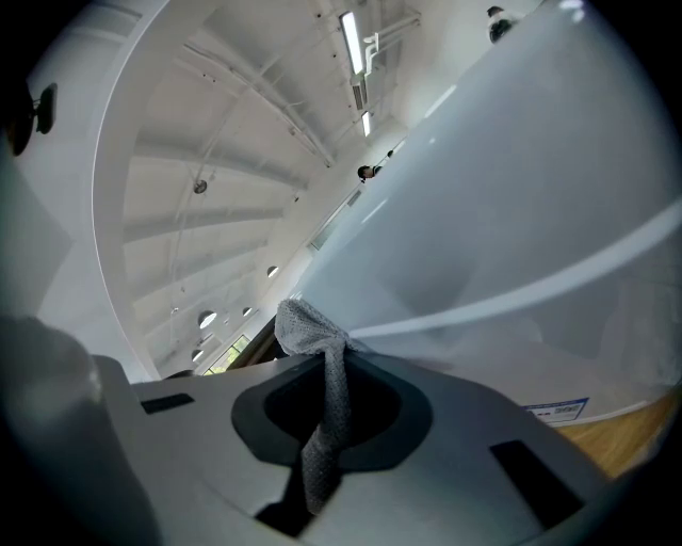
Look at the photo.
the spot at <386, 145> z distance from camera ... 4.4 m.
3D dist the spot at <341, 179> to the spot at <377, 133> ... 2.0 m.
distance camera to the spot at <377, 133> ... 4.3 m.
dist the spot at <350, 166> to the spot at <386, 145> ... 1.4 m.
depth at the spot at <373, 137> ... 4.4 m.
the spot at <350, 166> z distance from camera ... 5.1 m.
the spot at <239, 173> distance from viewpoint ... 2.6 m.
